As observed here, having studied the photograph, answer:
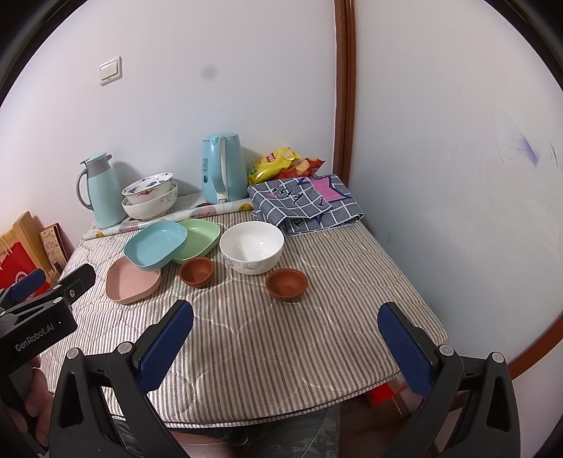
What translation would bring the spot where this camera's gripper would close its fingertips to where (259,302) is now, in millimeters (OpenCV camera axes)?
(-47, 72, 235)

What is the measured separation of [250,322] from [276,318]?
1.73 inches

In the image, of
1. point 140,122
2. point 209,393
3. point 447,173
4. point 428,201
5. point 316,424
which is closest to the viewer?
point 209,393

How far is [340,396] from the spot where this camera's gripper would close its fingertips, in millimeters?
220

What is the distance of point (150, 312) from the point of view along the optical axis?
1.081 ft

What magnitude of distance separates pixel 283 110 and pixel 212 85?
0.259 metres

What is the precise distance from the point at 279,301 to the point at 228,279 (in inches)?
4.46

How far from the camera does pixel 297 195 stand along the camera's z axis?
57.6cm

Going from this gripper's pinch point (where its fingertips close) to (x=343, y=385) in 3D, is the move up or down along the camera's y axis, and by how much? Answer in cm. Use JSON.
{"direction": "down", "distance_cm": 16.7}

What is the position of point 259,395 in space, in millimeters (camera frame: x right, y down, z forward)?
(-35, 210, 236)

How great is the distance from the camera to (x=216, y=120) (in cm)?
61.1

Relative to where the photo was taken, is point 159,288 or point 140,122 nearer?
point 159,288

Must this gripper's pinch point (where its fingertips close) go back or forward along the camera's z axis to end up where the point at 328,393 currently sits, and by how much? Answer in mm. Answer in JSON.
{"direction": "forward", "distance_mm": 109}

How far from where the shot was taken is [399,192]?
53.8 centimetres

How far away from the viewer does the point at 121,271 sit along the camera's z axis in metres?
0.396

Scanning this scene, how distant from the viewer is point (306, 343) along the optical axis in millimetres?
303

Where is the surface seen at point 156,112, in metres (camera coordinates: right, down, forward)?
(-0.427, -0.418, 0.527)

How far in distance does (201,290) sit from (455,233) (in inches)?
21.19

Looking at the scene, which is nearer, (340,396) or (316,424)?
(340,396)

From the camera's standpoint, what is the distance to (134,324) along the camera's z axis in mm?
304

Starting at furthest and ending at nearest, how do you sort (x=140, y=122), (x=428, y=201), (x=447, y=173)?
(x=140, y=122)
(x=428, y=201)
(x=447, y=173)

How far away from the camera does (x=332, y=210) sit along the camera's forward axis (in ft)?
1.831

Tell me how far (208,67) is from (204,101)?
12.2cm

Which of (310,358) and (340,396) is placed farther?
(310,358)

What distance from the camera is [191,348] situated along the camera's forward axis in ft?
0.939

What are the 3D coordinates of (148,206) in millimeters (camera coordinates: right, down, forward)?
(-385, -93, 514)

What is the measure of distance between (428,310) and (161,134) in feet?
2.883
